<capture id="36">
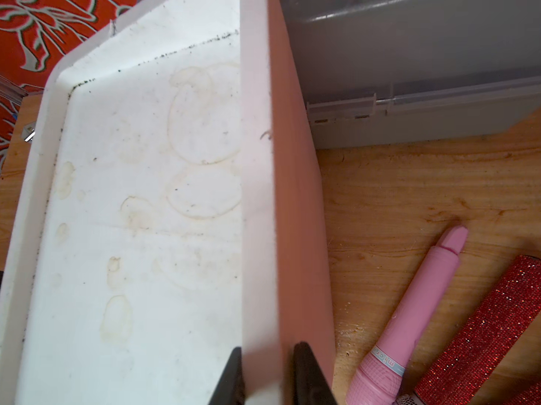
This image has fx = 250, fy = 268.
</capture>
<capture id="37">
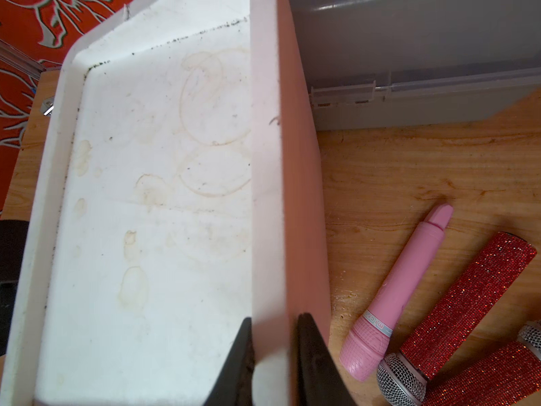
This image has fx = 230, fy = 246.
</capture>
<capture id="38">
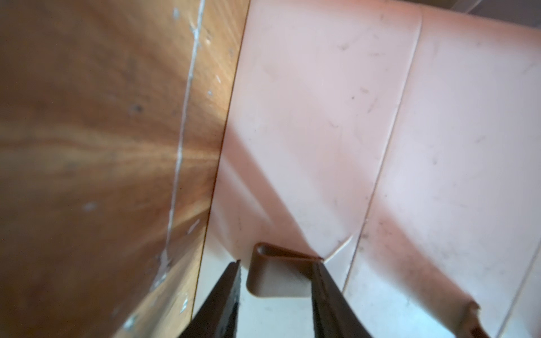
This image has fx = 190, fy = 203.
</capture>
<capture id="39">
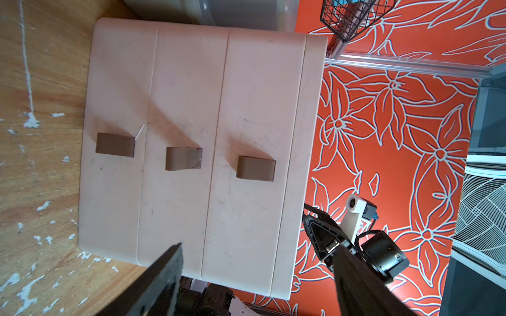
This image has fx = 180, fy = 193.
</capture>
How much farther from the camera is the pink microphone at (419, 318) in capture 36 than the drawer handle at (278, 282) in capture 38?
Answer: 19.1 cm.
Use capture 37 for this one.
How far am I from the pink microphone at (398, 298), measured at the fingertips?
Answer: 24.9 cm.
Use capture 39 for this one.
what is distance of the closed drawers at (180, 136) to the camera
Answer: 18.3 cm.
